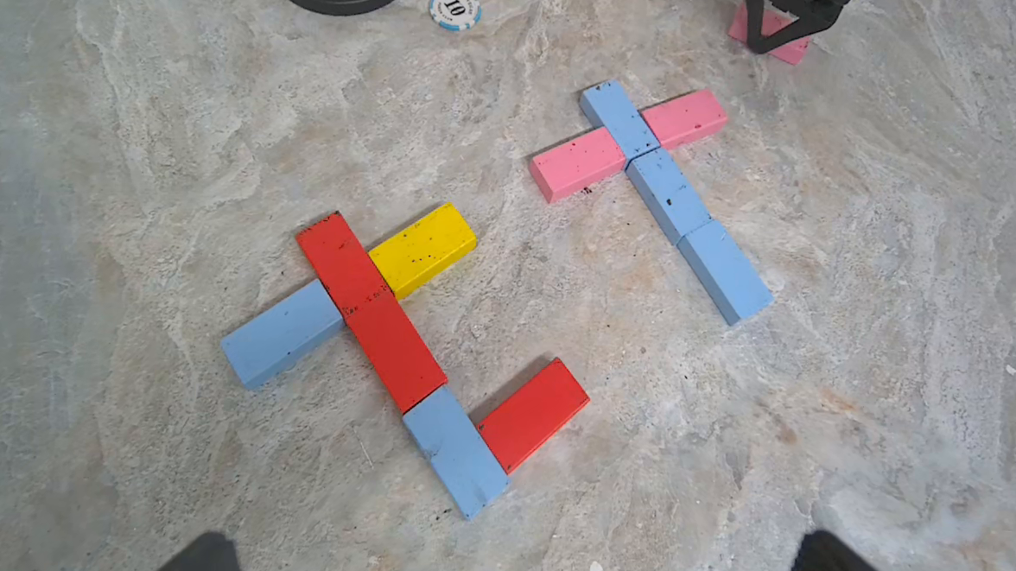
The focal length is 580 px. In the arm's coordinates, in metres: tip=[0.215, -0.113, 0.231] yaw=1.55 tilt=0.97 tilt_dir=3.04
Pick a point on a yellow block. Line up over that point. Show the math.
Yellow block: at (434, 242)
Spot straight below the gripper: (463, 555)
Offset right in the image ~ -0.024 m
Offset up in the image ~ 0.159 m
Image right, in the arm's axes = (cos(yaw), sin(yaw)) = (cos(1.55), sin(1.55)) = (0.021, 1.000)
Image up, in the arm's axes = (-sin(yaw), cos(yaw)) = (-1.000, 0.021)
Move = offset right * image right + offset up * image up = -0.024 * (0.021, 1.000) + 0.159 * (-1.000, 0.021) = (-0.160, -0.021) m
Target = tip + move = (0.215, -0.113) + (-0.160, -0.021) = (0.055, -0.134) m
Length of the move = sqrt((-0.160)**2 + (-0.021)**2) = 0.161 m
Lined up already (within 0.02 m)? 0.161 >= 0.02, so no
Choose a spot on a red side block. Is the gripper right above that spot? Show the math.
Red side block: at (550, 400)
Spot straight below the gripper: (463, 555)
Offset right in the image ~ 0.046 m
Offset up in the image ~ 0.071 m
Image right, in the arm's axes = (cos(yaw), sin(yaw)) = (cos(1.55), sin(1.55)) = (0.021, 1.000)
Image up, in the arm's axes = (-sin(yaw), cos(yaw)) = (-1.000, 0.021)
Move = offset right * image right + offset up * image up = 0.046 * (0.021, 1.000) + 0.071 * (-1.000, 0.021) = (-0.070, 0.047) m
Target = tip + move = (0.215, -0.113) + (-0.070, 0.047) = (0.145, -0.066) m
Length of the move = sqrt((-0.070)**2 + 0.047**2) = 0.084 m
Lined up (within 0.02 m)? 0.084 >= 0.02, so no
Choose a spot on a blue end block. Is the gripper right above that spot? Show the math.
Blue end block: at (447, 436)
Spot straight below the gripper: (463, 555)
Offset right in the image ~ -0.011 m
Offset up in the image ~ 0.053 m
Image right, in the arm's axes = (cos(yaw), sin(yaw)) = (cos(1.55), sin(1.55)) = (0.021, 1.000)
Image up, in the arm's axes = (-sin(yaw), cos(yaw)) = (-1.000, 0.021)
Move = offset right * image right + offset up * image up = -0.011 * (0.021, 1.000) + 0.053 * (-1.000, 0.021) = (-0.053, -0.010) m
Target = tip + move = (0.215, -0.113) + (-0.053, -0.010) = (0.162, -0.123) m
Length of the move = sqrt((-0.053)**2 + (-0.010)**2) = 0.054 m
Lined up (within 0.02 m)? 0.054 >= 0.02, so no
